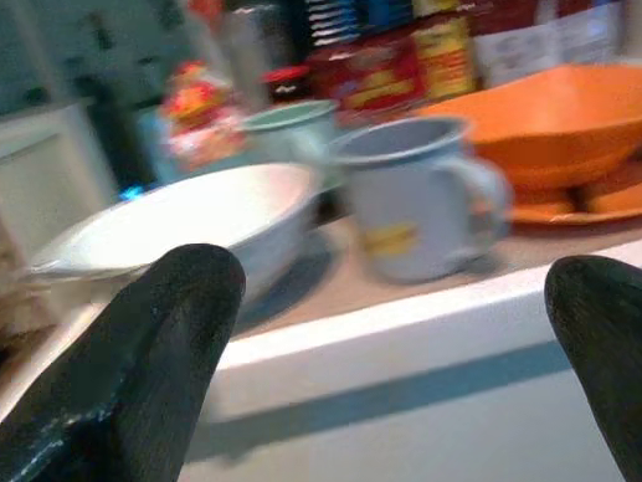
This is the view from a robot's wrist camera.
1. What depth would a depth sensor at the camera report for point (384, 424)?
Its depth is about 30.3 cm.
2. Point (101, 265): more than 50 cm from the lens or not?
no
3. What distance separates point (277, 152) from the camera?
Its depth is about 39.4 cm.
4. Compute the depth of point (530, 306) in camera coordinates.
It's roughly 25.4 cm from the lens.
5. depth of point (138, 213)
Estimated at 35.6 cm.
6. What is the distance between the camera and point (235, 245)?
23.7 cm, roughly.
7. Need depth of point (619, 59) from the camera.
About 53.6 cm from the camera.
